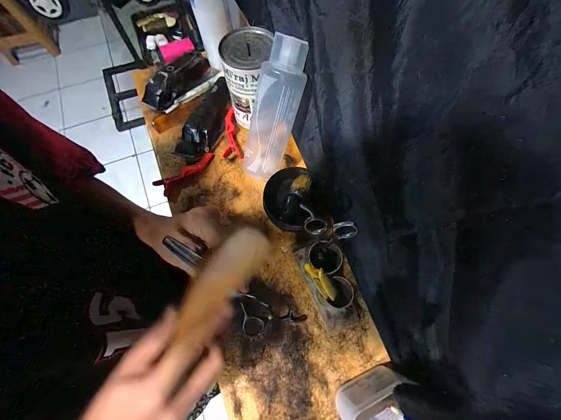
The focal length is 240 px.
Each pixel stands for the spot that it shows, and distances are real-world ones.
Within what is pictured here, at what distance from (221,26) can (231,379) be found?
0.580 metres

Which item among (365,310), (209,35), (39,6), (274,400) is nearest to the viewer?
(274,400)

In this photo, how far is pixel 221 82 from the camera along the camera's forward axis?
45.5cm

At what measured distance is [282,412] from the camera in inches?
11.68

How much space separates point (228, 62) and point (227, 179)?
17.9 centimetres

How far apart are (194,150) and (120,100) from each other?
5.319 ft

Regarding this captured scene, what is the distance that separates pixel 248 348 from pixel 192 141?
1.120ft

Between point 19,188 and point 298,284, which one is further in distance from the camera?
point 298,284

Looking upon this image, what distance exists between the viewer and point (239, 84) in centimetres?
35.0

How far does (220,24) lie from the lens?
1.425 feet

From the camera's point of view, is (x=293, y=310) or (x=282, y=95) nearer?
(x=282, y=95)

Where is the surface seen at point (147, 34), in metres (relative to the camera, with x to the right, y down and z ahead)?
(-0.566, -0.749, 1.008)

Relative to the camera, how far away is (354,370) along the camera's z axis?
31.3cm

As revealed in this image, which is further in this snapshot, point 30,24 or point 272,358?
point 30,24

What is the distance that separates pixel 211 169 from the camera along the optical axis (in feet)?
1.395

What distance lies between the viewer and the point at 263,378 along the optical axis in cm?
31.0

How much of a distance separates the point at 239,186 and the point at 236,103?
13.6cm

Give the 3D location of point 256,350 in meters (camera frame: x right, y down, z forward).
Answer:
(-0.033, 0.191, 0.322)

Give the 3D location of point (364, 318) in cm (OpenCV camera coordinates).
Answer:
(12.0, 15.4, 33.5)

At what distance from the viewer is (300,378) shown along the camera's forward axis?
0.310 meters

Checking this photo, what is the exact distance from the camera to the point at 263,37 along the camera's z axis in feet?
1.148

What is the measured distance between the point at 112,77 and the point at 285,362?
7.124 ft

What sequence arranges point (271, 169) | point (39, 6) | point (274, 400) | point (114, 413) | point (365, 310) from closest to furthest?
point (114, 413)
point (274, 400)
point (365, 310)
point (271, 169)
point (39, 6)
